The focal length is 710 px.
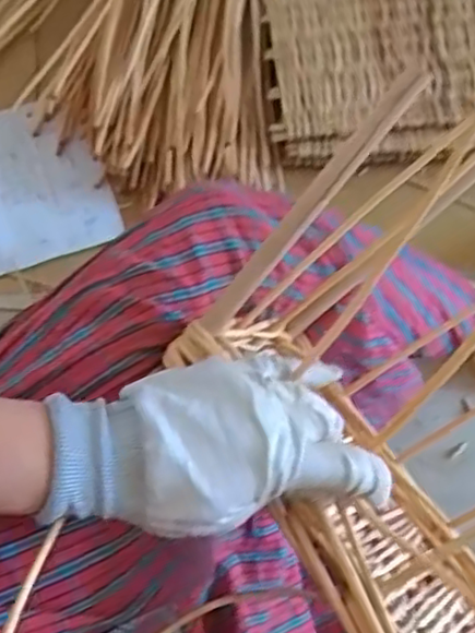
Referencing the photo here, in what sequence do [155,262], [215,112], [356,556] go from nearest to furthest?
[356,556] < [155,262] < [215,112]

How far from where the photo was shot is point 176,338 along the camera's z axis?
451mm

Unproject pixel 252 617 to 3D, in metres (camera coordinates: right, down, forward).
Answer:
(0.012, 0.256, 0.619)

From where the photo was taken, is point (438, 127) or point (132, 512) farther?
point (438, 127)

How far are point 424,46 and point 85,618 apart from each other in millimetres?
717

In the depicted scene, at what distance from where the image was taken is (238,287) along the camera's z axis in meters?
0.43

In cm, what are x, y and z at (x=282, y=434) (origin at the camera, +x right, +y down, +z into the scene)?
(2.2, 5.9, 36.3)

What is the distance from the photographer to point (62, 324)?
455 mm

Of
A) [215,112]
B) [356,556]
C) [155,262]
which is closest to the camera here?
[356,556]

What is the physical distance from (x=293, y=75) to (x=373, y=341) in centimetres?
38.1

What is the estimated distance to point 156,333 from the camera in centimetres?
45.4

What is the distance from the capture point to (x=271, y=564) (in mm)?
640

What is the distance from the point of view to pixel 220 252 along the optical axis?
477mm

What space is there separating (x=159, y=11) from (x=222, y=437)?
2.175 feet

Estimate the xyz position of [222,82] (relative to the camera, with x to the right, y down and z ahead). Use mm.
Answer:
(-19, -280, 846)

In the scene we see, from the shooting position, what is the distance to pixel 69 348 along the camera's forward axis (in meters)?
0.45

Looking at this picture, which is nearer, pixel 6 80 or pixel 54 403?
pixel 54 403

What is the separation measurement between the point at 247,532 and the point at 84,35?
58.5 centimetres

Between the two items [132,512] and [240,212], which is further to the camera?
[240,212]

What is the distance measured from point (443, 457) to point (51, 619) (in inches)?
20.32

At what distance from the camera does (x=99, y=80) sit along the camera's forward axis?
835 mm

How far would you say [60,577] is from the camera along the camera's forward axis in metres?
0.42

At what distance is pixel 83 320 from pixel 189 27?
1.799 feet
